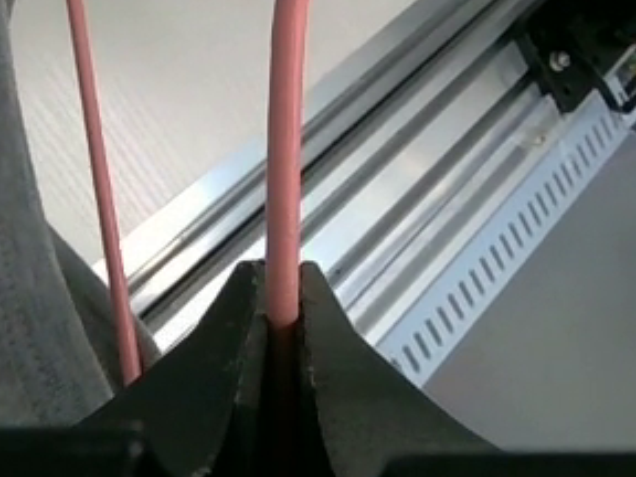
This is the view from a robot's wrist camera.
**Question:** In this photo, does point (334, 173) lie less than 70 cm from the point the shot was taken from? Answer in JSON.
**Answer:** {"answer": true}

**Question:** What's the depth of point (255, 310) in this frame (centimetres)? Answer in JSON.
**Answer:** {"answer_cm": 11.9}

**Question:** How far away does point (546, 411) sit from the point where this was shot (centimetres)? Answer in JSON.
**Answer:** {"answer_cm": 54.7}

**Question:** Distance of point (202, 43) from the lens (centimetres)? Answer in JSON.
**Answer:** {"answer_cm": 40.2}

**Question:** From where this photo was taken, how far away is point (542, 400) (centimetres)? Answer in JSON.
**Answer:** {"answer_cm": 54.5}

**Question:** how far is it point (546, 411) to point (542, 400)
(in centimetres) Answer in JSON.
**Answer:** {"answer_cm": 0.8}

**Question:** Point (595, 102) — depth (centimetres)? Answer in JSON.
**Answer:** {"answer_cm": 58.4}

